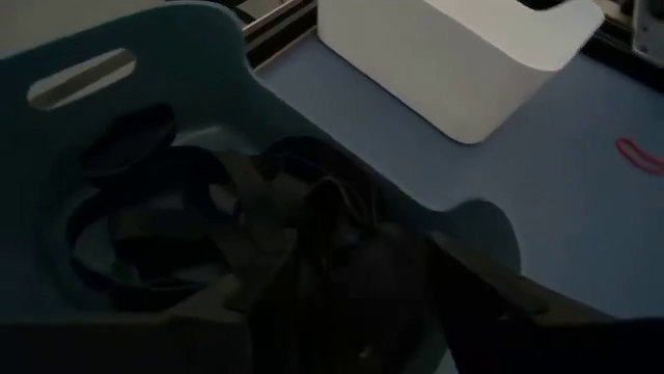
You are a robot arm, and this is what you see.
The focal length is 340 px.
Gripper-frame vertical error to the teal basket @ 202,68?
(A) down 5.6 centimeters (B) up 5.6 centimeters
B
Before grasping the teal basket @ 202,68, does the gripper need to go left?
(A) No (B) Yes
B
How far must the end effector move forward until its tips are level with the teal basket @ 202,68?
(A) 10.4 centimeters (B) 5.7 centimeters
A
